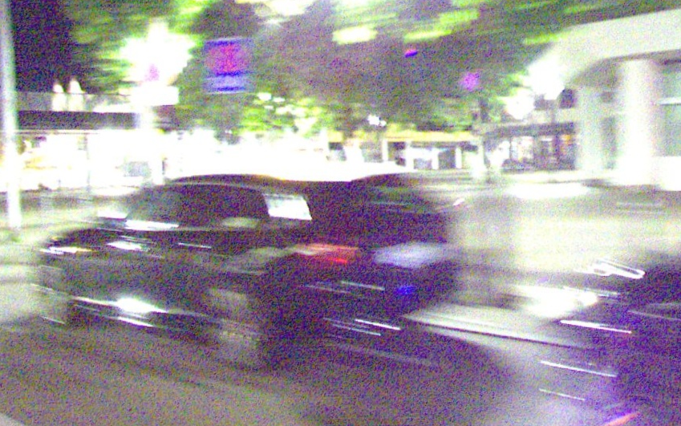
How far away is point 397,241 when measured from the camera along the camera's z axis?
19.5 ft

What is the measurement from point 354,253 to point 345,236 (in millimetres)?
131

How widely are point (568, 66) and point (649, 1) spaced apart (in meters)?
17.2

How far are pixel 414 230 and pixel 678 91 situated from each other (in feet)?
55.1

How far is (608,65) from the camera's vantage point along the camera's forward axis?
20698 mm

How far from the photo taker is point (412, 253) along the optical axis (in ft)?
19.2

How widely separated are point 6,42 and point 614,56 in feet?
44.1

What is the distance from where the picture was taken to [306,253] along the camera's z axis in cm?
552

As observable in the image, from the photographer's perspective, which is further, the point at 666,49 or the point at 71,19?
the point at 666,49

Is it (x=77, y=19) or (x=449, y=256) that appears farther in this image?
(x=77, y=19)

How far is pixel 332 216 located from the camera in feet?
18.8

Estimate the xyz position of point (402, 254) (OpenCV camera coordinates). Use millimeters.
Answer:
(459, 294, 5805)

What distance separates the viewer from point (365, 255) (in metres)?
5.55

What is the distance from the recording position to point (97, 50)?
12527 mm

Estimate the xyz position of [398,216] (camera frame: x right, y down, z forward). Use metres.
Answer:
(0.43, 0.02, 5.79)

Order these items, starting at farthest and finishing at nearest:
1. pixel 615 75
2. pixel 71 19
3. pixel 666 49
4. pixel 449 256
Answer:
1. pixel 615 75
2. pixel 666 49
3. pixel 71 19
4. pixel 449 256

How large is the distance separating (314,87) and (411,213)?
72.7 feet

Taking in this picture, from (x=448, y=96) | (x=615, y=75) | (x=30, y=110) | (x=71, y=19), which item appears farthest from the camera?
(x=30, y=110)

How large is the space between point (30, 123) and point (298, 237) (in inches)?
1616

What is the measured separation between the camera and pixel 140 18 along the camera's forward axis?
13.0m

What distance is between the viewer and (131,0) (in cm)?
1213

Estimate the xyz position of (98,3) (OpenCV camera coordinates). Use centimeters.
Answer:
(-333, -287, 1181)

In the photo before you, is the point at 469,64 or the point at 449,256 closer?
the point at 449,256
